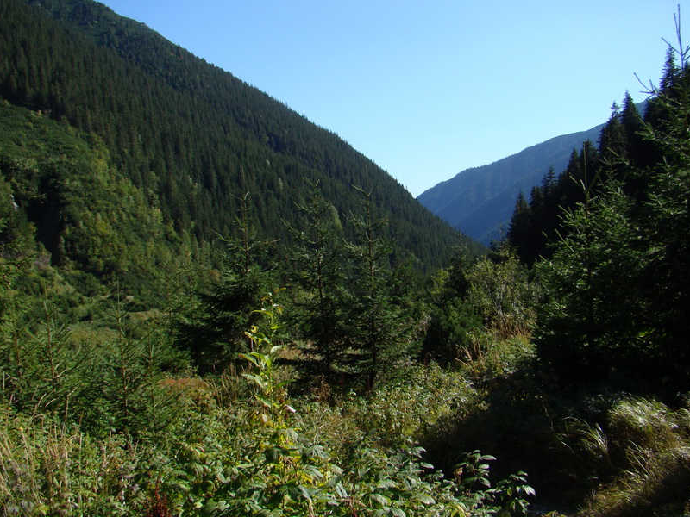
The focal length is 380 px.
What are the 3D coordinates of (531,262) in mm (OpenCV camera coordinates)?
(20223, 440, 40838)

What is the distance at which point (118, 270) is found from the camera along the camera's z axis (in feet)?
219

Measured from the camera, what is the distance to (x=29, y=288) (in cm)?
4968

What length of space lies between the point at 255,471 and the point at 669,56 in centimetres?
651

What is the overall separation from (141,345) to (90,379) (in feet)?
4.18

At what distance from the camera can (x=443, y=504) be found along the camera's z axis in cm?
216

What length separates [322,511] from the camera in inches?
74.8

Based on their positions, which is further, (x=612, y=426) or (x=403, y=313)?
(x=403, y=313)

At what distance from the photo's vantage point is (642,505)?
256cm

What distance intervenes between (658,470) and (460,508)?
1974mm

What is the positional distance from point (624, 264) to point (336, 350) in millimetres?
6341

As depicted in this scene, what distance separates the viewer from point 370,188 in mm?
10976

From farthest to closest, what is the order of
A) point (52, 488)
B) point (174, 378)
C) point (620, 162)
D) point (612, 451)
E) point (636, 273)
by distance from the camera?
1. point (174, 378)
2. point (620, 162)
3. point (636, 273)
4. point (612, 451)
5. point (52, 488)

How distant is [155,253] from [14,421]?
7776 cm

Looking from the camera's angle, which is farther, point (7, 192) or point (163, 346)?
point (7, 192)

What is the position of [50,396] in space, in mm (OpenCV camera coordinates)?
(-4023, 1895, 5257)

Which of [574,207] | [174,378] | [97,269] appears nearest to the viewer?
[174,378]

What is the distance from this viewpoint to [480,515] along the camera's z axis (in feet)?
7.11

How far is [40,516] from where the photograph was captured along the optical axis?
226 centimetres

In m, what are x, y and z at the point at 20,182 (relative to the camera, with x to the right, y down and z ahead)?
(-57.10, -13.40, 67.77)

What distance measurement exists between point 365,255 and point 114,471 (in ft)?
22.7

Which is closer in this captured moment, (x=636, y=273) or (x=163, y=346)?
(x=636, y=273)

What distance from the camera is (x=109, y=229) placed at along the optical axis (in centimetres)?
7000
